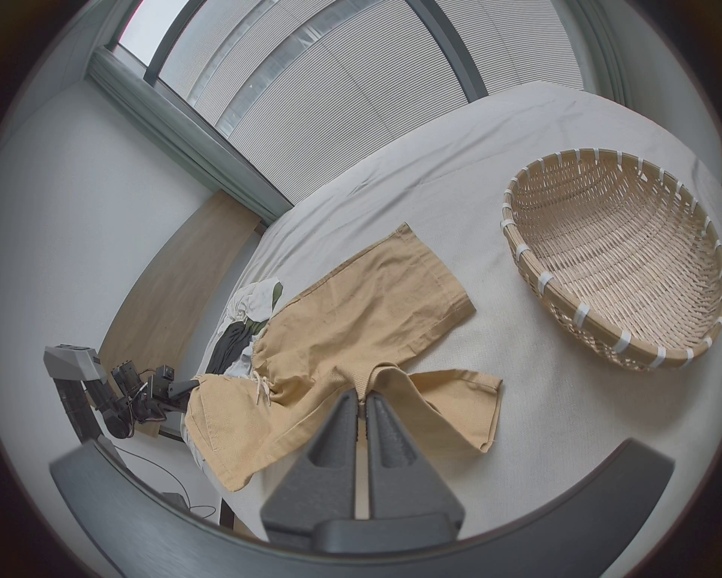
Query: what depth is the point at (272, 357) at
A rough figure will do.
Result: 13 in
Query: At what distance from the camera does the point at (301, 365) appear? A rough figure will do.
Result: 11 in
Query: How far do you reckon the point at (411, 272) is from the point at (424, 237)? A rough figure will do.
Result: 3 in
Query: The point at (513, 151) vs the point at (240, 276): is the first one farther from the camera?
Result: nope
